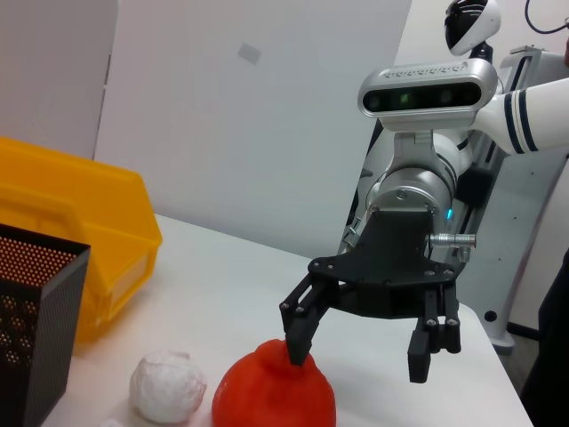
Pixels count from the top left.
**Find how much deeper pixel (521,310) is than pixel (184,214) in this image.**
73.1 in

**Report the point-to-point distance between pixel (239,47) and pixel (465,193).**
55.3 in

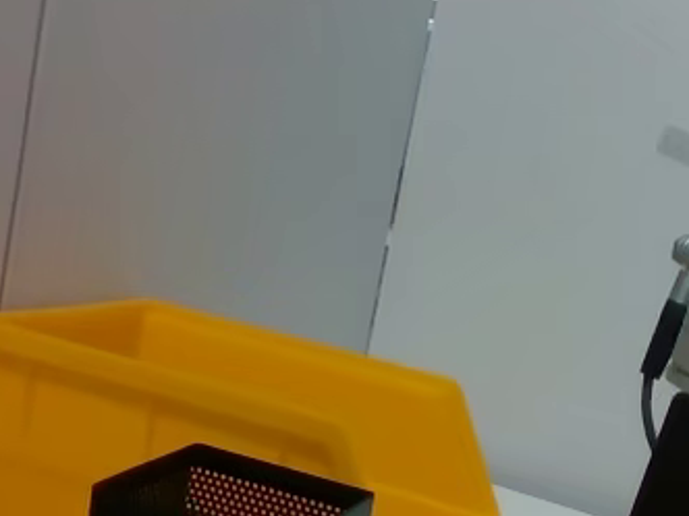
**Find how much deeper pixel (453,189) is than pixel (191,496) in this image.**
18.6 in

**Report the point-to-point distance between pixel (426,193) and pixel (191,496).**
20.2 in

